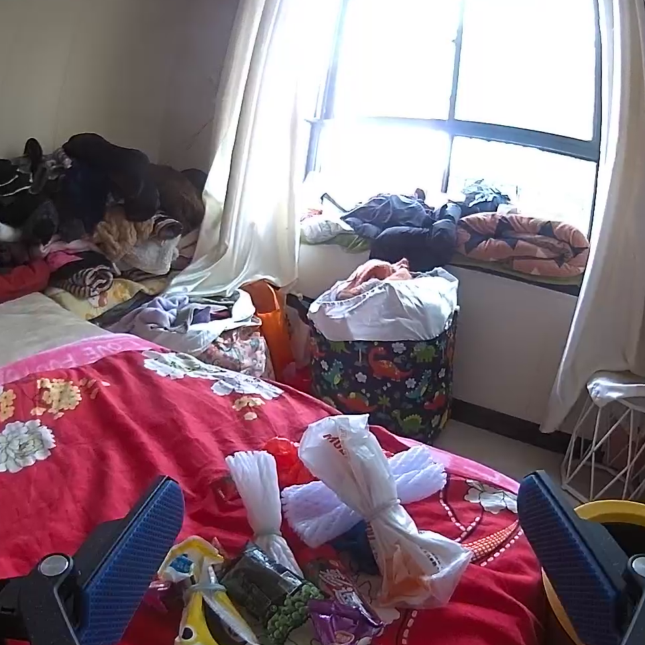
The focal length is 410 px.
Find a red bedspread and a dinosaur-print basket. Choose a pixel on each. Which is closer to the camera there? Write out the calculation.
Red bedspread: pixel (0, 482), depth ≈ 30.7 cm
Dinosaur-print basket: pixel (398, 383), depth ≈ 131.4 cm
Depths: 30.7 < 131.4
Closer: red bedspread
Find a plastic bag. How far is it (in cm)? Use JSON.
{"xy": [420, 566], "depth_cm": 27.2}
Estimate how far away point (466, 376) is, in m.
1.65
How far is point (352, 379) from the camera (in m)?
1.38
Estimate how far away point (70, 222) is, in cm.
128.4
